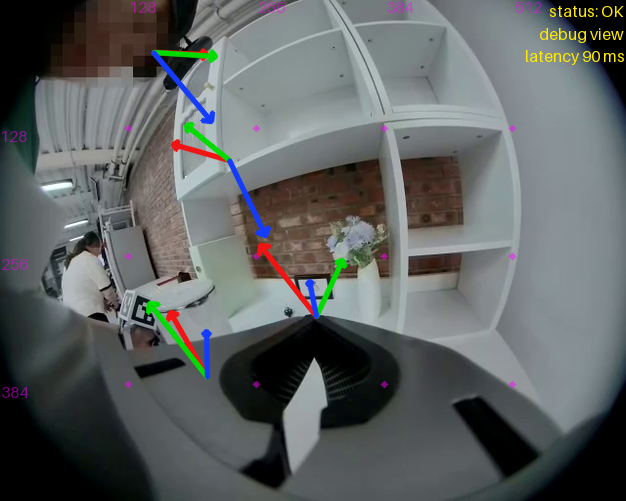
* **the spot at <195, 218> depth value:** 50.9cm
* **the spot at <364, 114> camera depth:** 37.7cm
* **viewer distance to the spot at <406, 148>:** 31.2cm
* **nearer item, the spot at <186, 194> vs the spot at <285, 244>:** the spot at <186, 194>
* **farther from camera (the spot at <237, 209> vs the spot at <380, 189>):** the spot at <237, 209>
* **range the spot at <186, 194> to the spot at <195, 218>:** 12.2cm
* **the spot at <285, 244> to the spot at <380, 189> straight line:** 49.3cm
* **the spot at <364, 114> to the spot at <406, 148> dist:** 19.6cm
